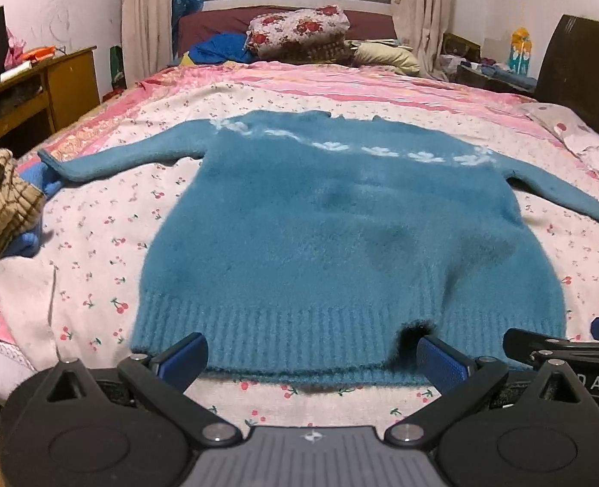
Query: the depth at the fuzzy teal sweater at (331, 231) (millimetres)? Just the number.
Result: 297
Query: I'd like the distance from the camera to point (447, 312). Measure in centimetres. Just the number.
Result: 22.9
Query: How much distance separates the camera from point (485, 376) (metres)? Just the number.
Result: 0.075
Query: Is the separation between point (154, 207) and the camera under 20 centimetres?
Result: no
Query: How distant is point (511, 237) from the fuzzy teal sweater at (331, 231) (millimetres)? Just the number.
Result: 208
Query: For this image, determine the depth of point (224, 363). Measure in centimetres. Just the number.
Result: 20.5
